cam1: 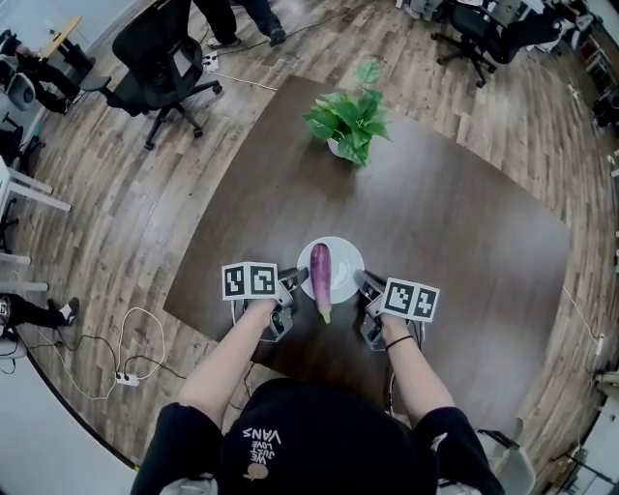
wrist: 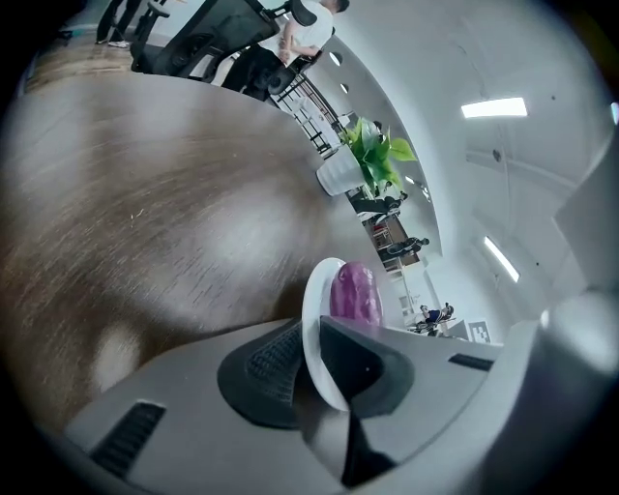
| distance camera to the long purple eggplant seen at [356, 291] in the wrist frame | 13.2 centimeters. |
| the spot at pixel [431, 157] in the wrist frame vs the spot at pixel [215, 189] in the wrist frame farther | The spot at pixel [431, 157] in the wrist frame. |
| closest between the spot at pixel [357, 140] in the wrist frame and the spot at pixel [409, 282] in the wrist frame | The spot at pixel [357, 140] in the wrist frame. |
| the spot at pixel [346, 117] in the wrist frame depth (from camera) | 211.2 centimeters. |
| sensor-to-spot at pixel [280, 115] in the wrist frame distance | 31.4 centimeters. |
